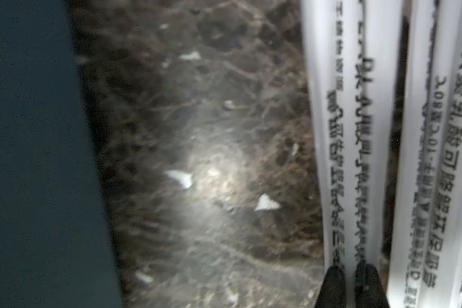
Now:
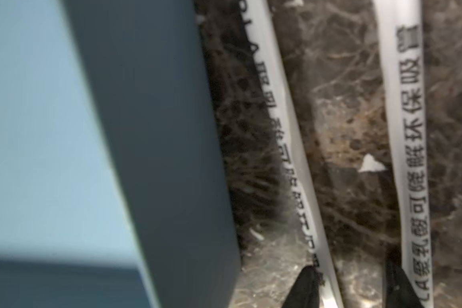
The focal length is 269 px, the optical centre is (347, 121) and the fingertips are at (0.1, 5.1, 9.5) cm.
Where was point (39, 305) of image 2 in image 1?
out of view
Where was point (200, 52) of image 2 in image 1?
[81, 94]
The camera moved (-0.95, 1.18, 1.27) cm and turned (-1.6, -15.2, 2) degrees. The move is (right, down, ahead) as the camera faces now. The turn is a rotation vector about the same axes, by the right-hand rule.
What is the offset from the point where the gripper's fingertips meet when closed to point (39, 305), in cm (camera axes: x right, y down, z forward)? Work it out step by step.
Match in image 1: out of view, so can't triangulate
Estimated depth ≈ 10.5 cm
Right of the camera ≈ -12.1 cm
Down from the camera ≈ 6.7 cm
From the fingertips = (right, down, depth) − fingertips = (-12.1, 6.7, 10.5) − (0.1, 5.1, 9.5) = (-12.2, 1.6, 1.0) cm
Would the fingertips close on that exact spot? no
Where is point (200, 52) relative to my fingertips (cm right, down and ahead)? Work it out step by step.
Match in image 1: (81, 94)
Lens distortion: small
With the camera's turn undone = (81, 94) rotated by (1.6, 15.2, -2) degrees = (194, 99)
Shift in y = 99 − 52 = 47 px
Pixels from centre = 99 − 121 = -22 px
Depth = (focal length × move down − pixels from centre × move ahead) / shift = (269 × 1.18 − (-22) × 1.27) / 47 = (317.42 − (-27.94)) / 47 = 345.36 / 47 = 7.3 cm
Right of the camera = (x − centre x) × depth / focal length = (200 − 347) × 7.3 / 269 = -4.0 cm
Down from the camera = (y − centre y) × depth / focal length = (52 − 121) × 7.3 / 269 = -1.9 cm
From the fingertips = (right, down, depth) − fingertips = (-4.0, -1.9, 7.3) − (0.1, 5.1, 9.5) = (-4.1, -7.0, -2.2) cm
Would the fingertips close on that exact spot? no
